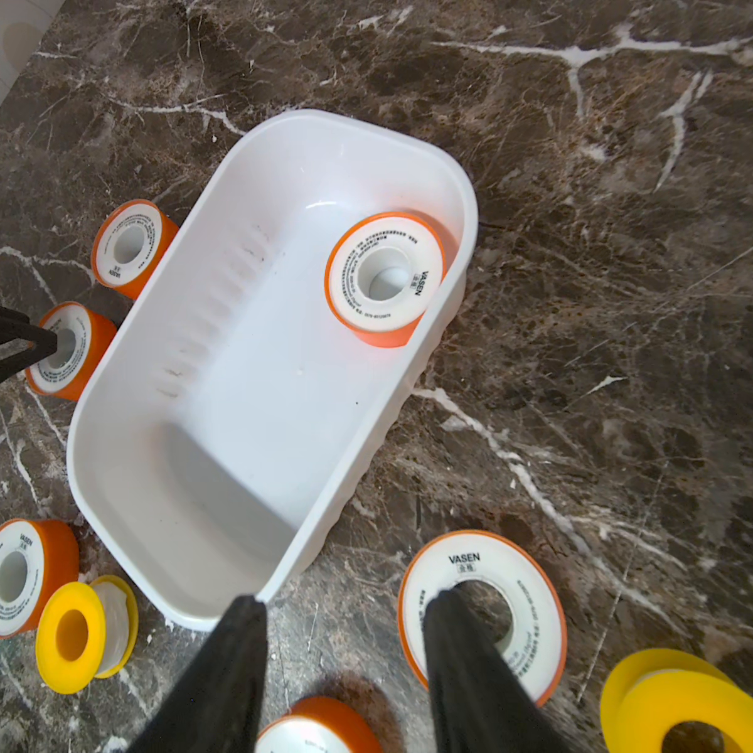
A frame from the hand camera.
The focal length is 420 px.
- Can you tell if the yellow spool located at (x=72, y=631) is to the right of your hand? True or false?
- false
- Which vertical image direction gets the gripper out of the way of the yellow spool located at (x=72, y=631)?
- up
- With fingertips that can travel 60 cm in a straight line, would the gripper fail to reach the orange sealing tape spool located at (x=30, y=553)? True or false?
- false
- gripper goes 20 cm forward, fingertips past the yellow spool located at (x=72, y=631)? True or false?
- true
